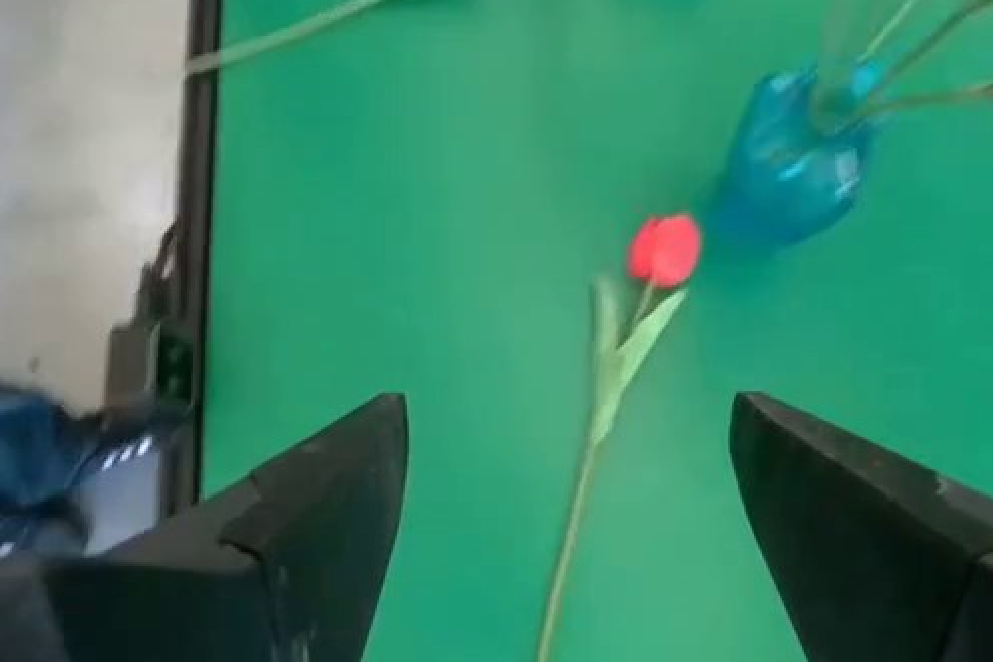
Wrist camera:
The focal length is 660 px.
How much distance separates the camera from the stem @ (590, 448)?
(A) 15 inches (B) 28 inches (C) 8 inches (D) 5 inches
A
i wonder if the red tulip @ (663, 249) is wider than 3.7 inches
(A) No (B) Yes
A
